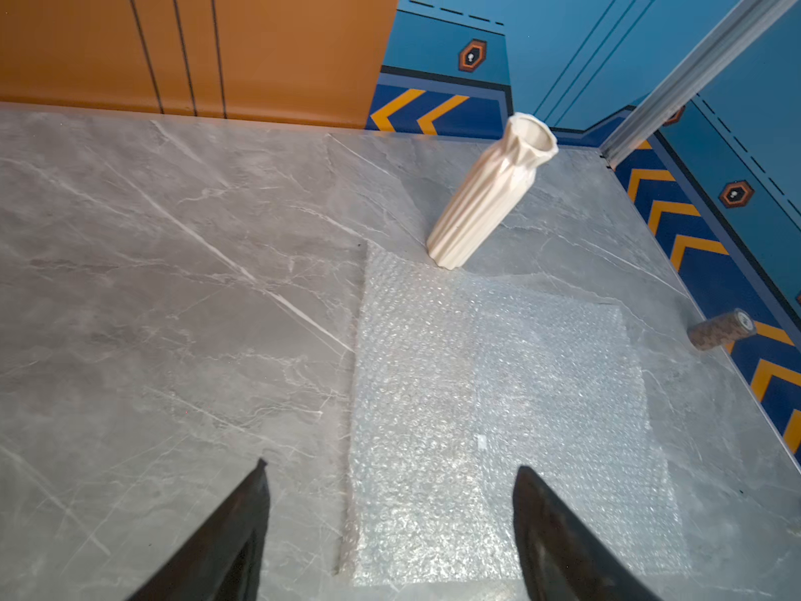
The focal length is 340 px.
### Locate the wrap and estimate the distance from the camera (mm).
(496, 405), 380mm

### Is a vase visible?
Yes

